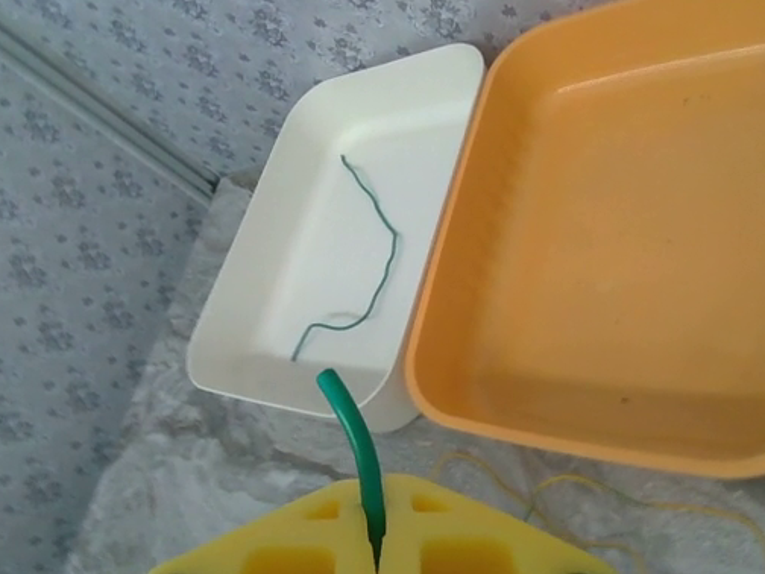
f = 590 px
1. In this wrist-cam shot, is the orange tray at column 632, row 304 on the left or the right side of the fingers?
Right
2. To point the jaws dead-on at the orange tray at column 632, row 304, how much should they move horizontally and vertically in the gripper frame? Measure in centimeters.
18.4 cm right, then 11.8 cm down
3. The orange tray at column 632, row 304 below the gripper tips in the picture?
No
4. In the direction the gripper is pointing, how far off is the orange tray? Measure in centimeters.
29.8 cm
